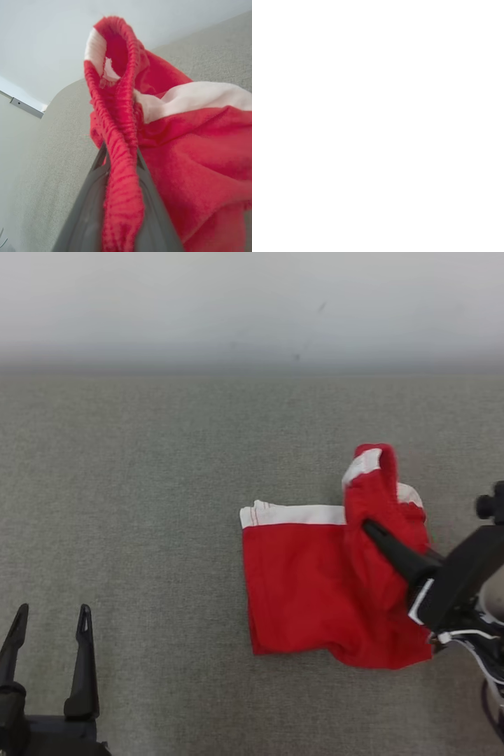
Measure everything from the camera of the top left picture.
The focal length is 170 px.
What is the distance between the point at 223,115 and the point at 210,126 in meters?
0.013

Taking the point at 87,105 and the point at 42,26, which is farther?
the point at 42,26

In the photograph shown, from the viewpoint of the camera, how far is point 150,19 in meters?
0.458

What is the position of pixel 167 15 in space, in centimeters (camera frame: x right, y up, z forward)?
(10.3, 27.0, 43.7)

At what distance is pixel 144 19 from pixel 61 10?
246 millimetres

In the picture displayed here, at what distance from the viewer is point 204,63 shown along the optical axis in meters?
0.250

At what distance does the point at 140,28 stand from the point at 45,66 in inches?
18.64

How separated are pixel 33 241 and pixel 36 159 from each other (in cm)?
23.2

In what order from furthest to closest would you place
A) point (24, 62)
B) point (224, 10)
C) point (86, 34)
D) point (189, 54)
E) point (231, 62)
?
1. point (24, 62)
2. point (86, 34)
3. point (224, 10)
4. point (189, 54)
5. point (231, 62)

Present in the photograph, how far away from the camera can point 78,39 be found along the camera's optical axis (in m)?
0.576

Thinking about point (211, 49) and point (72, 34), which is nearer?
point (211, 49)

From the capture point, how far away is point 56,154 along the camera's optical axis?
1.312ft

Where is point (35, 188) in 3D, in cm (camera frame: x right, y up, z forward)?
(-21.7, -14.9, 39.5)

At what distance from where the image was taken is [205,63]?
24.9 cm

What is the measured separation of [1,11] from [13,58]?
23.3cm

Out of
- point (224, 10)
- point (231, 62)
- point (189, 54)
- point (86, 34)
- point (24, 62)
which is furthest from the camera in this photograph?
point (24, 62)

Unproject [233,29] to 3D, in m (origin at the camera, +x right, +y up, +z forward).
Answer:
(0.157, 0.141, 0.256)

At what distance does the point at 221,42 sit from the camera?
0.254 meters

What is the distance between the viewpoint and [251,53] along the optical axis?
210 millimetres

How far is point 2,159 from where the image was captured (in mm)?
871

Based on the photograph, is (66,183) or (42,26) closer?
(66,183)

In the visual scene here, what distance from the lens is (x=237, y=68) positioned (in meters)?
0.210

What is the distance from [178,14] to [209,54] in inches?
9.38
